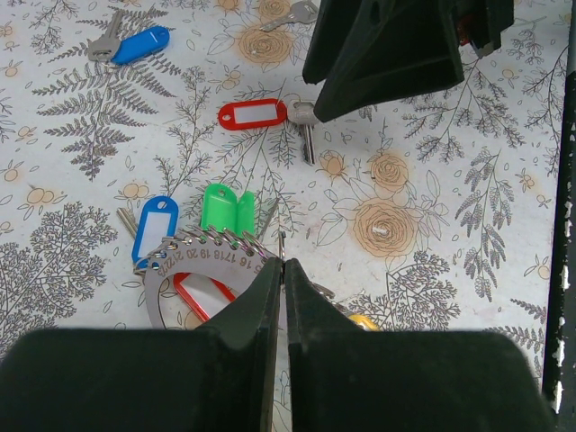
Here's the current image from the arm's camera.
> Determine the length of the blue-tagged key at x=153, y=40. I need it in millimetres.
About 43 millimetres, I think.
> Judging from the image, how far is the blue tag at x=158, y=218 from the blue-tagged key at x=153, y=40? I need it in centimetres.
Straight line: 14.6 centimetres.
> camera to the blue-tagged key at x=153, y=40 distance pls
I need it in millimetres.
Looks like 264 millimetres.
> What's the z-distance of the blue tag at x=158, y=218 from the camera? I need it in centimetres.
The camera is 21.7 centimetres from the blue tag at x=158, y=218.
